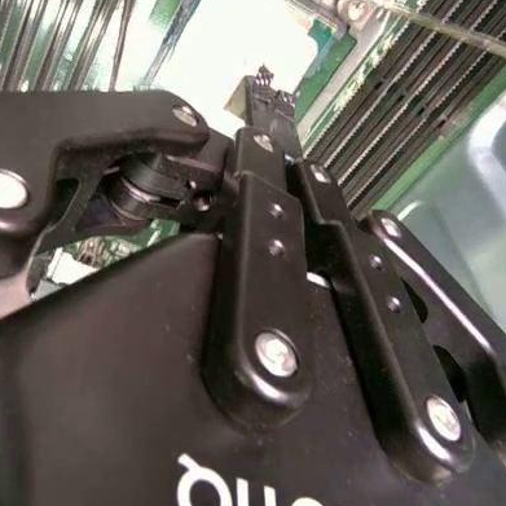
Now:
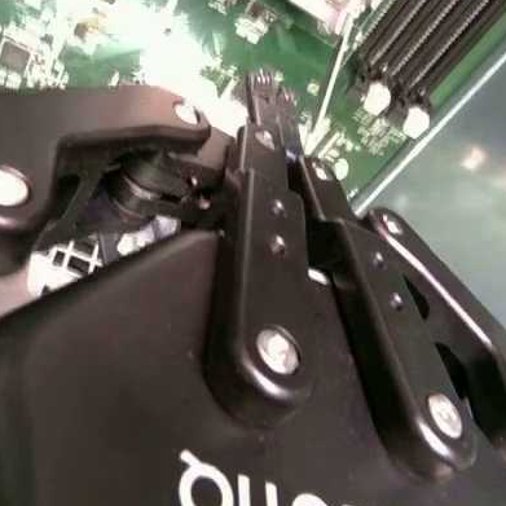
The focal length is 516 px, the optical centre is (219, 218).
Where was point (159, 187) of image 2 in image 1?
moved
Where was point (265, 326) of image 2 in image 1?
on the gripper
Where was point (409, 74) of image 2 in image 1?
hidden
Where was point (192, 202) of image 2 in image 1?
moved
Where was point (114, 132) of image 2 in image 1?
on the gripper
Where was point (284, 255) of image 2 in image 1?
on the gripper
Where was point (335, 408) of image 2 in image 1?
on the gripper
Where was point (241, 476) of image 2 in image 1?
on the gripper
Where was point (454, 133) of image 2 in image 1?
hidden
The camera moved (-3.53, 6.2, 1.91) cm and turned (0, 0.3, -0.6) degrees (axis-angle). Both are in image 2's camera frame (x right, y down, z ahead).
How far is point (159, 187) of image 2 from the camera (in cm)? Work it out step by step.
In image 1: it moved, so can't triangulate
Depth ≈ 11.9 cm
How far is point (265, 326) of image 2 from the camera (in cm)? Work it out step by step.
In image 1: it moves with the camera, so can't triangulate
Depth ≈ 7.1 cm
